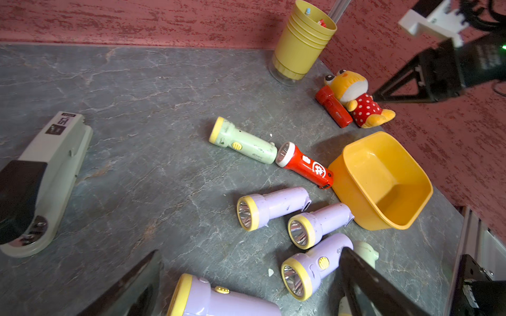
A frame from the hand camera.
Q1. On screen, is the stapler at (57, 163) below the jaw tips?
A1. no

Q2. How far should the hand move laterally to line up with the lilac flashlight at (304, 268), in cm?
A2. right by 6.7 centimeters

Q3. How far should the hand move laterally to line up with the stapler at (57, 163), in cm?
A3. left by 20.8 centimeters

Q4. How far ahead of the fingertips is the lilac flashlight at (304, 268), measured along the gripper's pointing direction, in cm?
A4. about 7.7 centimeters

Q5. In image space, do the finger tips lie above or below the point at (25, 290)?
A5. above

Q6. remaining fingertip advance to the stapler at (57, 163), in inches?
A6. about 4.1 inches

